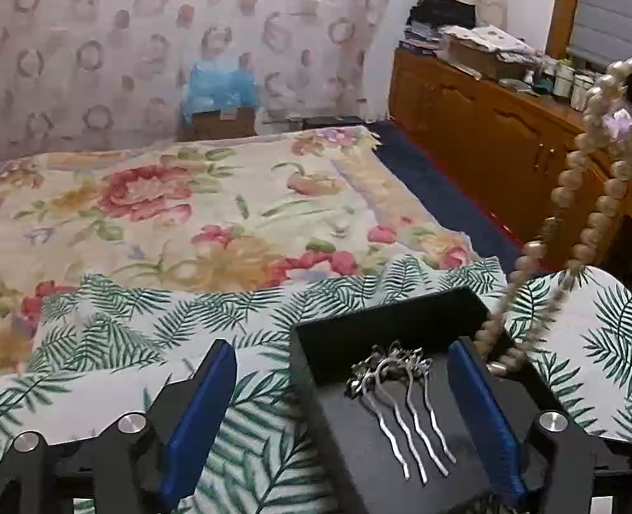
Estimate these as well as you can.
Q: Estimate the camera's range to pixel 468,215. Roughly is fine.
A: 39 in
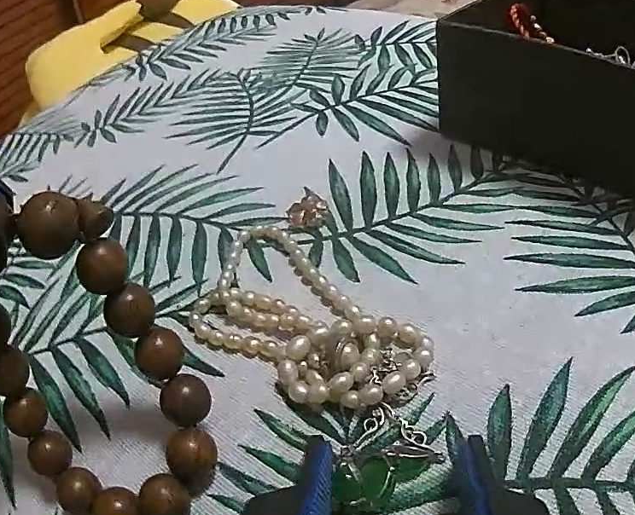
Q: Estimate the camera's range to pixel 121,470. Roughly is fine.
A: 5 in
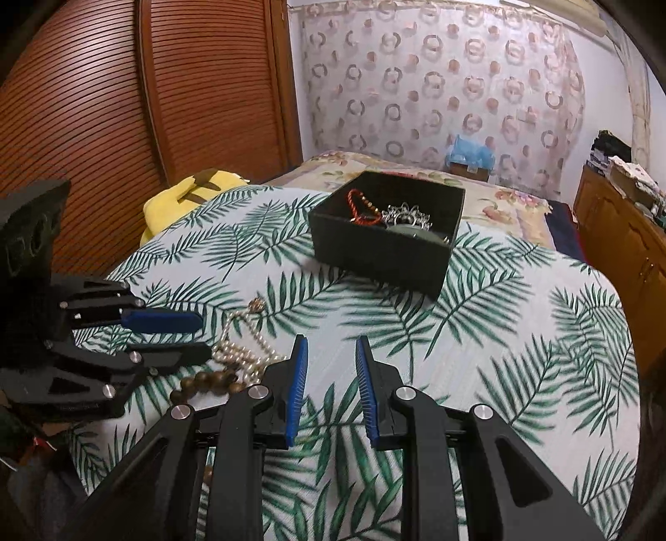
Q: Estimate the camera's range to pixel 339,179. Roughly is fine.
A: 46 in
